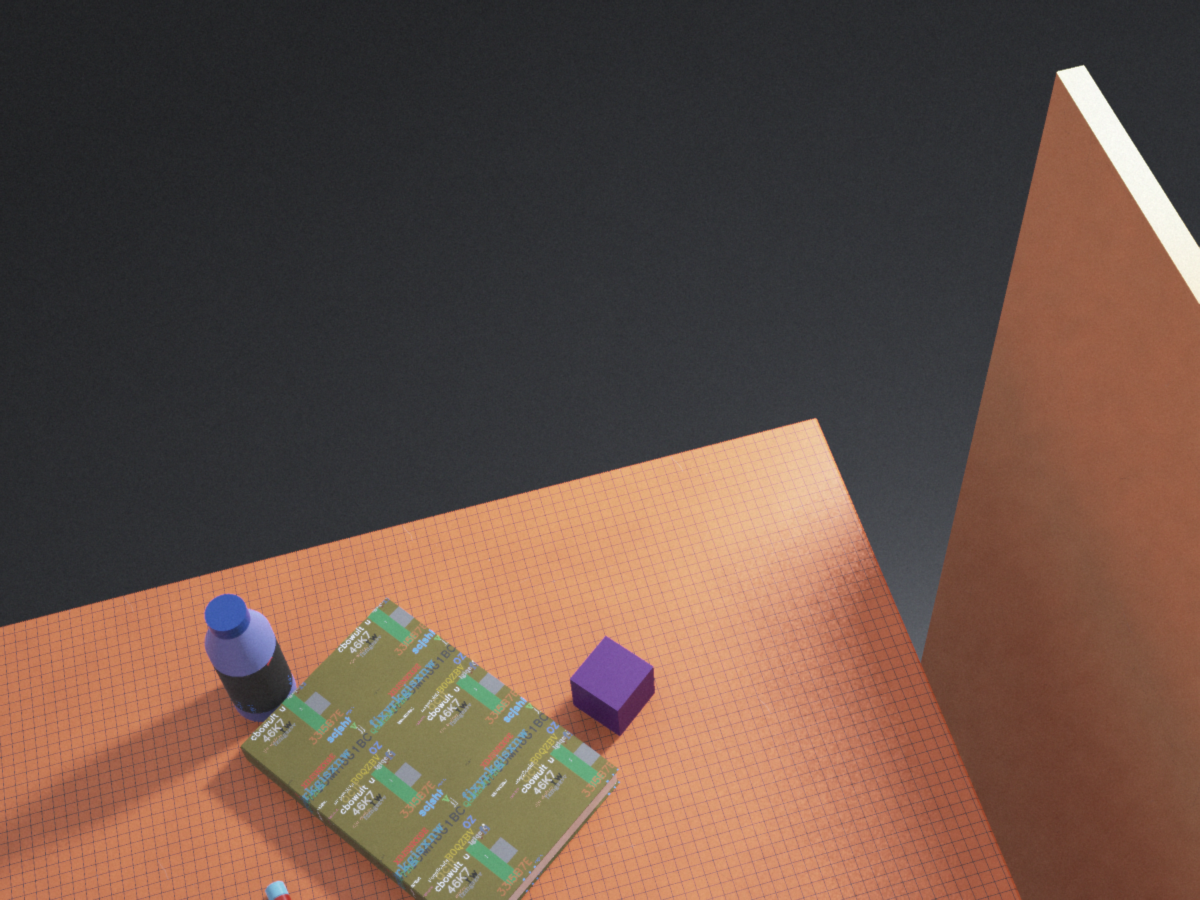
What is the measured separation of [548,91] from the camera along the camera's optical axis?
2612 millimetres

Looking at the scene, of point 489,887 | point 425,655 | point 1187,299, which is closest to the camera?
point 1187,299

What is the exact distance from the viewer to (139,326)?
7.846ft

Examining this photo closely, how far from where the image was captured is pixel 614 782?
1244 mm

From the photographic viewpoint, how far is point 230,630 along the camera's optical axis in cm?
119.1

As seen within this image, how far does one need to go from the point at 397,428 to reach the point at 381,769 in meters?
1.070

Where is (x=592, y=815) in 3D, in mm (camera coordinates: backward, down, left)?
(-1235, 267, 5)

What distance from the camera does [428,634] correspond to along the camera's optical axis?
51.13 inches

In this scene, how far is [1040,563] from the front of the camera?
4.750ft

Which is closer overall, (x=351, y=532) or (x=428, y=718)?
(x=428, y=718)

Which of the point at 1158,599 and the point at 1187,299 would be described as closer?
the point at 1187,299

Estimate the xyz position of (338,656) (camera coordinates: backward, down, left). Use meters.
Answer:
(-1.292, 0.158, 0.200)

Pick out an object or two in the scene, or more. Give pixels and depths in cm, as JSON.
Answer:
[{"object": "book", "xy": [430, 764], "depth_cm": 123.8}]

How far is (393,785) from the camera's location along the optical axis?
1231 millimetres

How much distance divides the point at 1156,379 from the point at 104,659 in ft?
2.677

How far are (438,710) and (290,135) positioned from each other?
1.529 metres

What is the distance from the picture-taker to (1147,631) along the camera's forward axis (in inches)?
49.56

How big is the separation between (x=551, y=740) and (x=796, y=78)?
1603 millimetres
